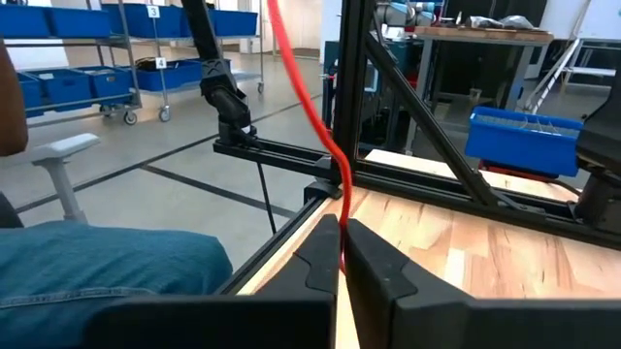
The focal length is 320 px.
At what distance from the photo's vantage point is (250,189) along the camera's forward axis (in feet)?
6.64

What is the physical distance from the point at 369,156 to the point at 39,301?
1.979 ft

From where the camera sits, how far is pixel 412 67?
7.291 feet

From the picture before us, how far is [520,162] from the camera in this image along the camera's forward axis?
5.481 feet

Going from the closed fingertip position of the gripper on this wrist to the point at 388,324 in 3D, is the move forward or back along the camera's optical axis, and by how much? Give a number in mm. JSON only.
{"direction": "back", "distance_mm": 47}

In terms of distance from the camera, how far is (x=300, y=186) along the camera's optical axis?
2.10 meters

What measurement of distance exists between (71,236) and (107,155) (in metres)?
2.27

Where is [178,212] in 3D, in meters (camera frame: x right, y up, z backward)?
(-0.756, -0.208, -1.772)

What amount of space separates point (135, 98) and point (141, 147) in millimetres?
894

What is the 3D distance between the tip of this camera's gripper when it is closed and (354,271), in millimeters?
26

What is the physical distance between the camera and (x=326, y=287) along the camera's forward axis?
0.200 feet

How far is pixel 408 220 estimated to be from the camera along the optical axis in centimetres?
44.2

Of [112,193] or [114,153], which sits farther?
[114,153]

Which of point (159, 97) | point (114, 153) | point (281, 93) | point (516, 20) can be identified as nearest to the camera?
point (516, 20)

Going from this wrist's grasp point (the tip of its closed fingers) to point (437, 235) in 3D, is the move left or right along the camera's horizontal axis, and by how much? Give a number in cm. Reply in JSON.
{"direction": "right", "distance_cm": 15.4}

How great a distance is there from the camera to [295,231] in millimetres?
411

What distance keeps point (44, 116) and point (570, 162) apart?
421.7cm

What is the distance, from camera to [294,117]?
11.533 ft

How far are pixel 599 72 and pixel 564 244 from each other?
475.7cm

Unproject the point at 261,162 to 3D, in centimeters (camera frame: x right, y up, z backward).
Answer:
(-9.6, 2.6, -60.1)

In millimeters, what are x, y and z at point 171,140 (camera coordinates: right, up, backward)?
(-1257, 322, -2803)

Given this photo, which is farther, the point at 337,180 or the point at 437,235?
the point at 337,180

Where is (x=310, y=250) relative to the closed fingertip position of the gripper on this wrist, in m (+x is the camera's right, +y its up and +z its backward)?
(-0.011, 0.000, 0.032)

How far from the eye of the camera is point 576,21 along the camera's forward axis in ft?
11.60

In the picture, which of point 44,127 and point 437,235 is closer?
point 437,235

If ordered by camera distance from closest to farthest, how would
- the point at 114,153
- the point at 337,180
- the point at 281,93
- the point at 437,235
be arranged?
the point at 437,235
the point at 337,180
the point at 114,153
the point at 281,93

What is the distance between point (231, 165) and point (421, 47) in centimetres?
159.9
